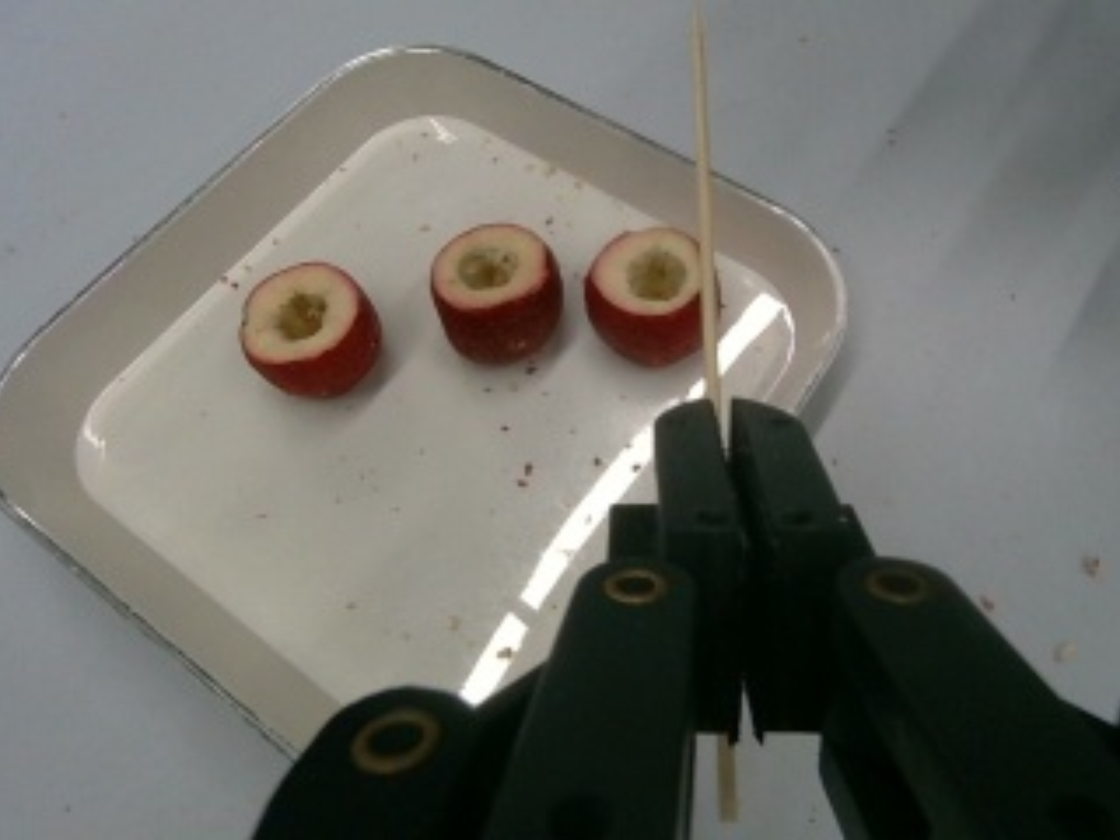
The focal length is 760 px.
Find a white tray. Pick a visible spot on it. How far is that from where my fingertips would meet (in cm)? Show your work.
Where the fingertips would meet: at (713, 463), depth ≈ 11.2 cm
White tray: at (348, 540), depth ≈ 16.3 cm
Forward = object depth − fingertip depth = 16.3 − 11.2 = 5.1 cm
Right of the fingertips ≈ -7.4 cm
Down from the fingertips ≈ 2.0 cm
Distance = √(forward² + right² + down²) = √(5.1² + (-7.4)² + 2.0²) = 9.2 cm
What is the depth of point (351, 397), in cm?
17.7
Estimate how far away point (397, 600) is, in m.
0.158
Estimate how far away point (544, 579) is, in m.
0.159
